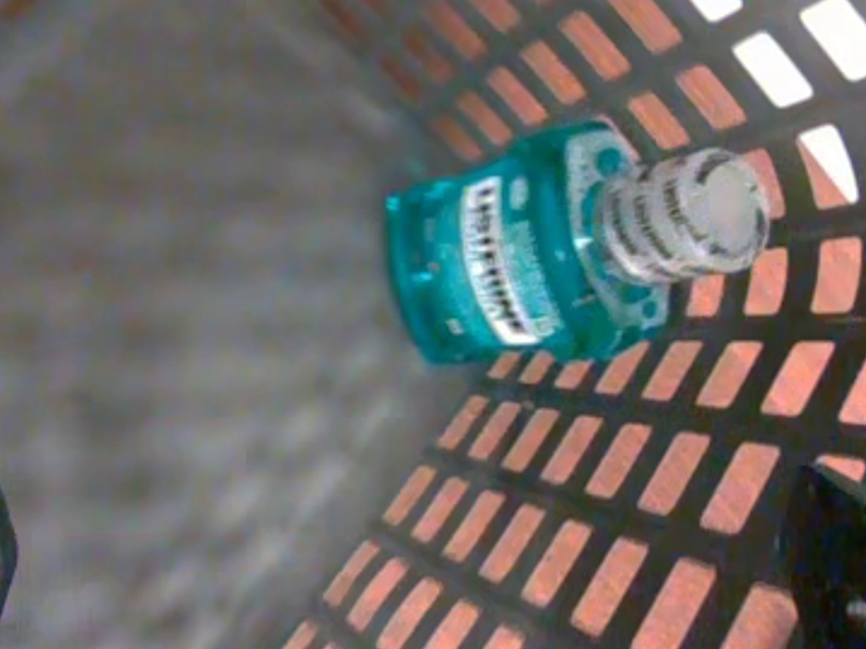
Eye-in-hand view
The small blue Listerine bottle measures 0.07 m across.
